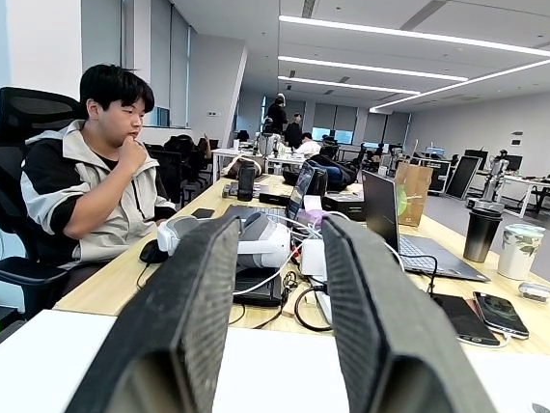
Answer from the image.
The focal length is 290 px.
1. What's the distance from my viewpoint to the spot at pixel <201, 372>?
6.3 centimetres.
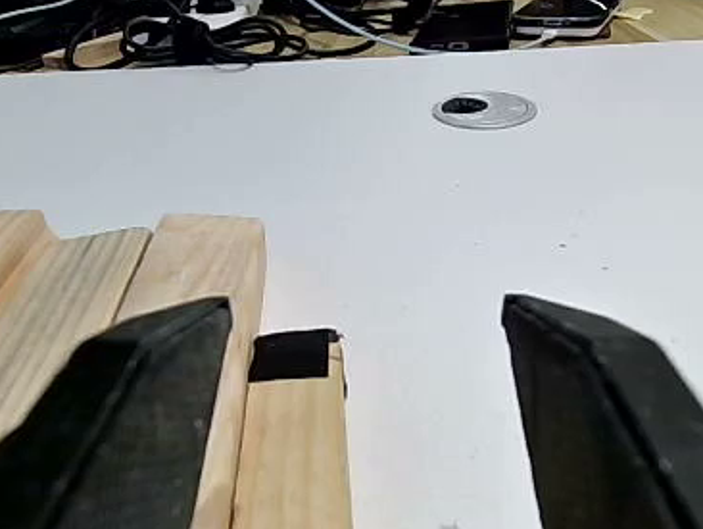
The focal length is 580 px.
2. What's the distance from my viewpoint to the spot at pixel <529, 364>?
9.2 centimetres.
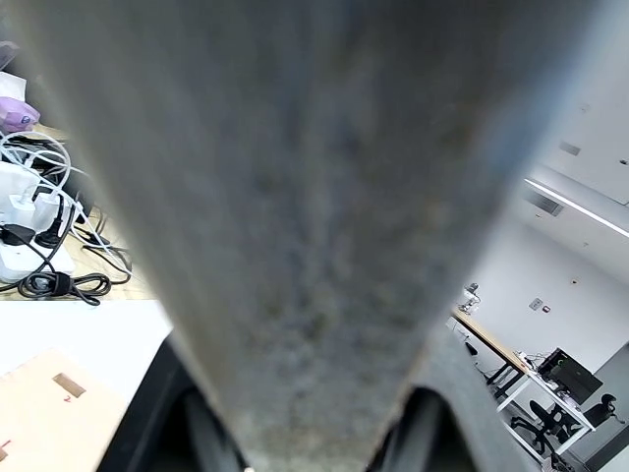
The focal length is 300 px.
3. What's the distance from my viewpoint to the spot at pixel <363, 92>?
3.7 centimetres.
